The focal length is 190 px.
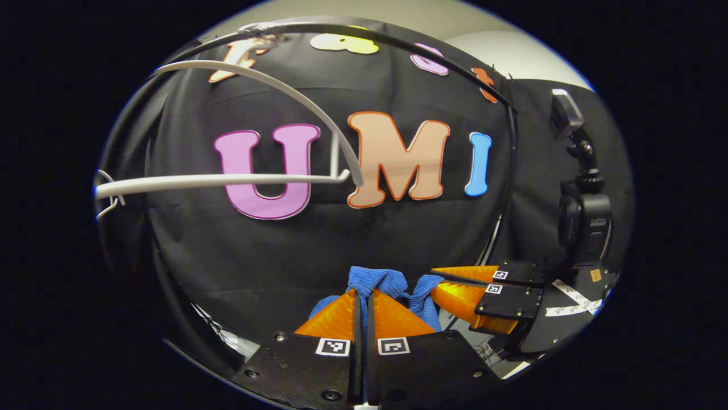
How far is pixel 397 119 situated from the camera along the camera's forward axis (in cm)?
45.1

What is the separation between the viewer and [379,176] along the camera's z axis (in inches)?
19.36

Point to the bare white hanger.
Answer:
(227, 179)

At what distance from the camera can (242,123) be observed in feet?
1.19

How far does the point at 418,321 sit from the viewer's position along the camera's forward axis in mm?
86

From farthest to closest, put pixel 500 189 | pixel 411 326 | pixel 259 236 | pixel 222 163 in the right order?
pixel 500 189
pixel 259 236
pixel 222 163
pixel 411 326

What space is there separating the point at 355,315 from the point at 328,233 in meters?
0.46

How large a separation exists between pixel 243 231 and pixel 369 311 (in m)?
0.51

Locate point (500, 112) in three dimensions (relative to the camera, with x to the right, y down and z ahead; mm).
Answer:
(583, -463, 511)

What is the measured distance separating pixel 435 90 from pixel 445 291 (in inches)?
26.35

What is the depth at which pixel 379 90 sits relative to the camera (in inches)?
16.28

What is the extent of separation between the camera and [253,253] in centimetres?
47.8

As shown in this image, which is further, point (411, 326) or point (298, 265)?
point (298, 265)

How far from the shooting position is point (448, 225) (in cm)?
59.6

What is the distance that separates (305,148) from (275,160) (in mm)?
88

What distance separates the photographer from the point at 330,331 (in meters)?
0.07

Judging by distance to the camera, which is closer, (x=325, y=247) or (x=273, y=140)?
(x=273, y=140)

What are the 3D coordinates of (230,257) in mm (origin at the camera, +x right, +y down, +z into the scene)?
(-439, 185, 453)
